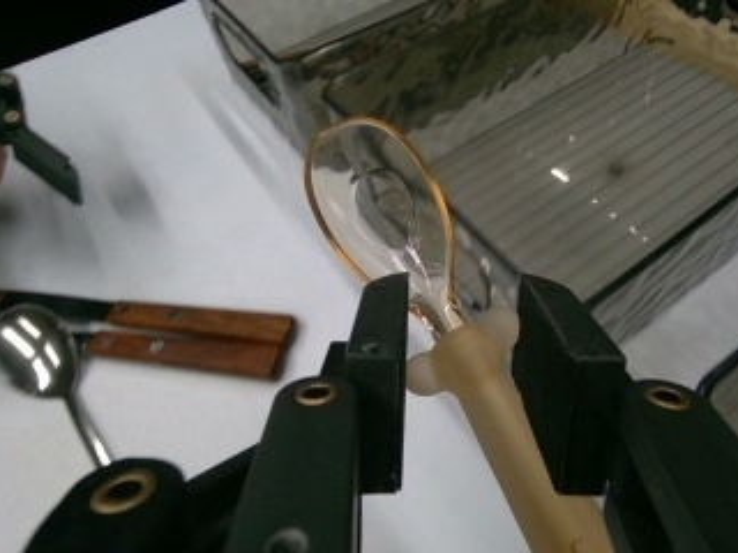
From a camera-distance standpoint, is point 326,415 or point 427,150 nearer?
point 326,415

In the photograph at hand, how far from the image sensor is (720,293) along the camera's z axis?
215 millimetres

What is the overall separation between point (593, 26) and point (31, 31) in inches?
18.69

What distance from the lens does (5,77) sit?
0.272m

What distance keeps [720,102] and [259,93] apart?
284 mm

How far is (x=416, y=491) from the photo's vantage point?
0.193 meters

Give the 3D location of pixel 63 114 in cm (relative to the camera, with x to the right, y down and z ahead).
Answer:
(-22.8, -12.2, 39.5)

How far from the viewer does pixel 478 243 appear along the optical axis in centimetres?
16.4

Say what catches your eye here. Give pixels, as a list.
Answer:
- clear spoon (386, 217)

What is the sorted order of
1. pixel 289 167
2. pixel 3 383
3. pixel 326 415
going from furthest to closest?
pixel 289 167, pixel 3 383, pixel 326 415

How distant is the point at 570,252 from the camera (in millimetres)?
243

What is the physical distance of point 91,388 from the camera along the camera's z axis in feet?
0.815

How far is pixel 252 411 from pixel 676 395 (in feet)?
0.631

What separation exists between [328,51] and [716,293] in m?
0.216

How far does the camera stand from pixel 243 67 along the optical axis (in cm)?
33.2

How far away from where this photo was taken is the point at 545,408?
7.6cm

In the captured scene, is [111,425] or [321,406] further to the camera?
[111,425]

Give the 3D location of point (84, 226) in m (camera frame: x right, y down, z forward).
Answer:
(-0.171, -0.030, 0.317)
